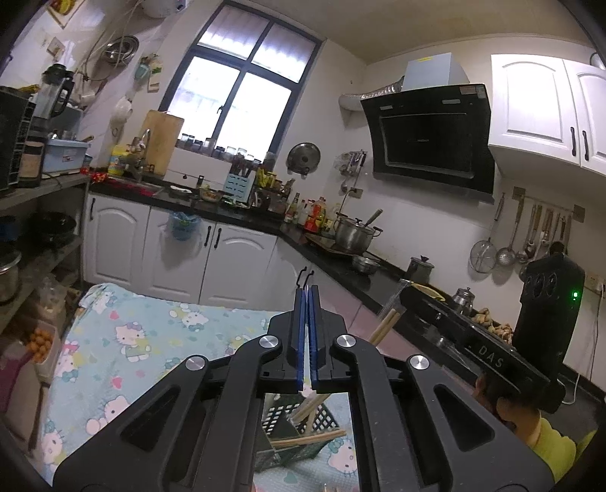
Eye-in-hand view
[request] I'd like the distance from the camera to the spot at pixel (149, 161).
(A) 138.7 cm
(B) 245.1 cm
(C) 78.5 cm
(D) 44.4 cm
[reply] A
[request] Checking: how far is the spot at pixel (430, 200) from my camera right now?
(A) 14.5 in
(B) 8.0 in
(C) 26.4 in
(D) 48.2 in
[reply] D
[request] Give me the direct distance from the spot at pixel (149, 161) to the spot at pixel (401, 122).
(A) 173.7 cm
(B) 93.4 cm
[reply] A
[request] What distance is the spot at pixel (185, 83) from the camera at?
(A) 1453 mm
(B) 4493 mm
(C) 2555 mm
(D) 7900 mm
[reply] A
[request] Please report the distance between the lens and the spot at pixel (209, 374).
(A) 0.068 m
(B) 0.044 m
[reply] A
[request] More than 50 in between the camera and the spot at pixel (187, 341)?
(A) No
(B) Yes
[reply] A
